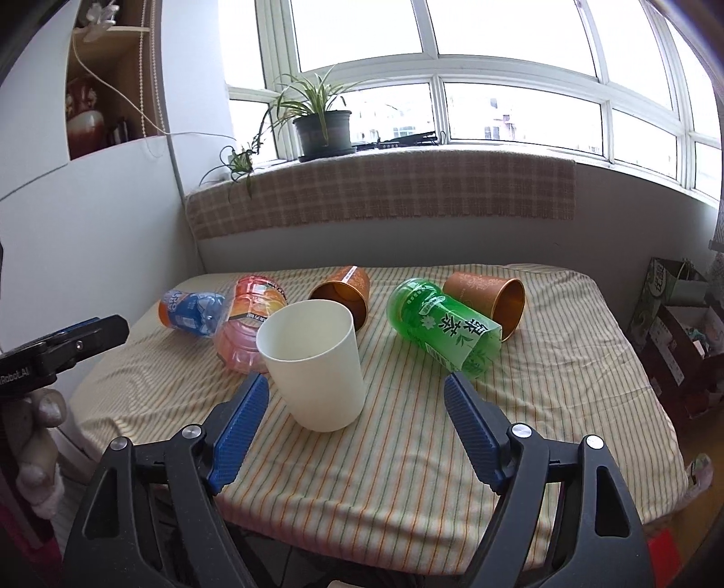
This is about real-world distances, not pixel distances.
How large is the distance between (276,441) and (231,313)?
0.439 feet

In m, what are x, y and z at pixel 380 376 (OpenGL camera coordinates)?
(0.024, -0.076, -0.276)

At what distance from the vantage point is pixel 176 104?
1.674ft

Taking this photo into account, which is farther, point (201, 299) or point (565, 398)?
point (201, 299)

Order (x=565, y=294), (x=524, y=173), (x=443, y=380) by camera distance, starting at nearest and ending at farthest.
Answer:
(x=443, y=380) < (x=565, y=294) < (x=524, y=173)

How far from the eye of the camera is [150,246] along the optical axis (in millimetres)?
545

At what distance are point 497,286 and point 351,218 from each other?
0.371m

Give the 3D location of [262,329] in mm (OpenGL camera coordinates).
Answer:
(-74, -22, -208)

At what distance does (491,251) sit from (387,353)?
0.357 meters

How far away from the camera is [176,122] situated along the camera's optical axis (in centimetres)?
53.4

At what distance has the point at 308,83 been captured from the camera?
0.528 m

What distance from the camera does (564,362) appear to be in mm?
231

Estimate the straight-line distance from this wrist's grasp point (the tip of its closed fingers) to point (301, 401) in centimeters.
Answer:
9.1

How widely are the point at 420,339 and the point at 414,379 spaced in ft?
0.134

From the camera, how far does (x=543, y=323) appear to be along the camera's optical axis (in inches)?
11.40

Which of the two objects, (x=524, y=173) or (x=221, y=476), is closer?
(x=221, y=476)

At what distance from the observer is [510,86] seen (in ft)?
2.708

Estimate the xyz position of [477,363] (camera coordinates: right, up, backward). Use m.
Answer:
(0.115, -0.060, -0.244)

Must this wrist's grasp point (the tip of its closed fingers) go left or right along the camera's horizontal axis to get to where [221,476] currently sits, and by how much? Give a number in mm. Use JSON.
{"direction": "left", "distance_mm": 40}

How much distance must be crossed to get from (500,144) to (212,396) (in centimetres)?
130.3

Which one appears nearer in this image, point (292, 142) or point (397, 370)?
point (397, 370)

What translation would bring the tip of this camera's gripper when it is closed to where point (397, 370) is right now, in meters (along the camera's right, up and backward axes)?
(0.040, -0.035, -0.148)

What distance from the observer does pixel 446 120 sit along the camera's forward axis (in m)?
0.996

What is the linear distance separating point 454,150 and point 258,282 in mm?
415

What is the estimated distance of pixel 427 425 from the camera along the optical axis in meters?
0.217

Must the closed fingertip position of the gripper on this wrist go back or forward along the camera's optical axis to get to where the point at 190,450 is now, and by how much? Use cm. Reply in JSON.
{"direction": "back", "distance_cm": 6.8}

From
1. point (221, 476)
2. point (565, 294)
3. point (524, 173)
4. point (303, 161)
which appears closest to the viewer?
point (221, 476)
